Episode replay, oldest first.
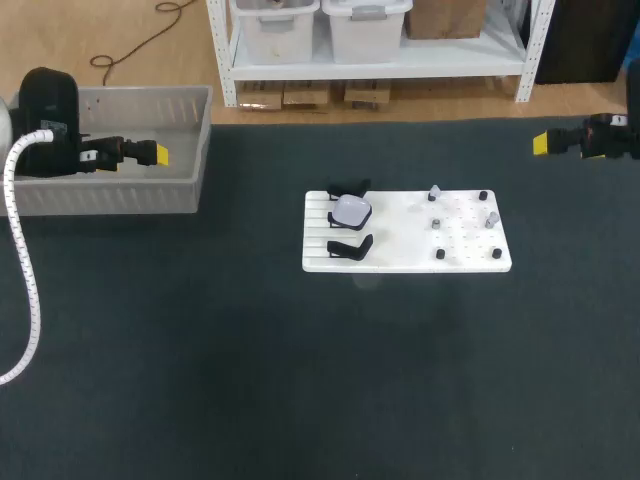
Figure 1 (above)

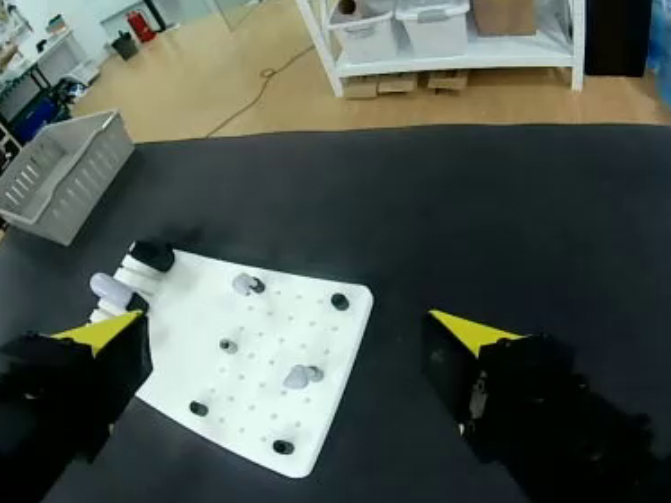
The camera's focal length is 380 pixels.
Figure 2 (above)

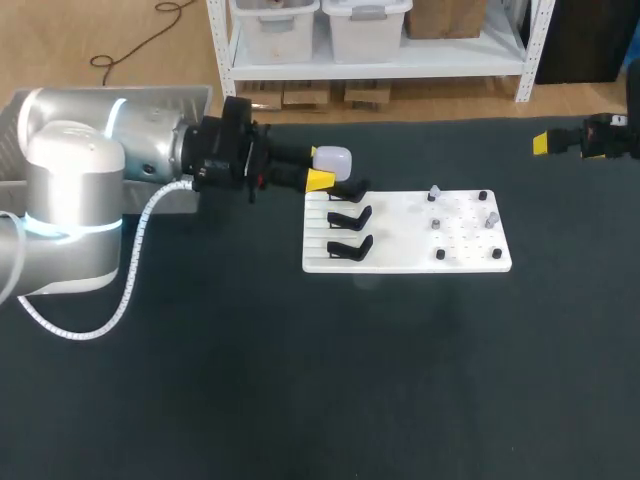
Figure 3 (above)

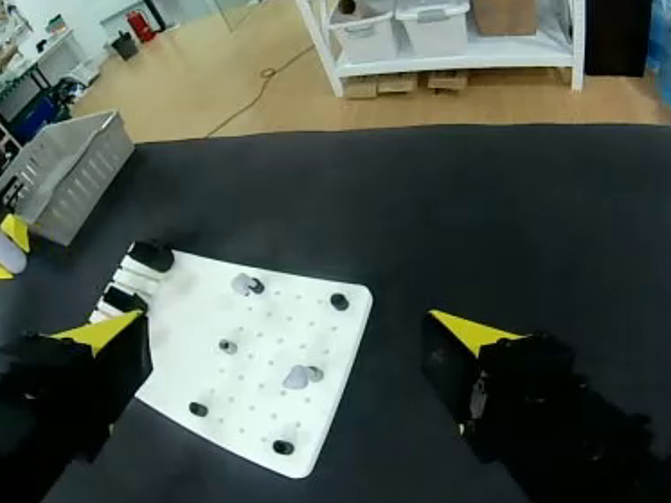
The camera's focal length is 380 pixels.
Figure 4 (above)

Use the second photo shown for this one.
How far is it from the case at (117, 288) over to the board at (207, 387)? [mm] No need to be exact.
132 mm
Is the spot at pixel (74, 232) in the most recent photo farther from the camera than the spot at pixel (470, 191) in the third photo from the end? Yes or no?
yes
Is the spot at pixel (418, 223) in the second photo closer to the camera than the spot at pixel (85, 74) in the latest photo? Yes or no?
yes
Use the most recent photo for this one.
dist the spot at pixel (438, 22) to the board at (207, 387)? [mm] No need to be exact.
1486 mm
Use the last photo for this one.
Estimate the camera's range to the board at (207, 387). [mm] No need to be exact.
292 mm
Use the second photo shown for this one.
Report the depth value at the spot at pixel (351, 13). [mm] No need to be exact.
1270 mm
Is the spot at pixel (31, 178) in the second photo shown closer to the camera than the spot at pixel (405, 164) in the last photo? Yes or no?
no
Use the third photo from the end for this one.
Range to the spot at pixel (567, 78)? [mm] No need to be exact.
1332 mm
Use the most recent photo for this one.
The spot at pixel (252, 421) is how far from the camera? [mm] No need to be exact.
266 mm
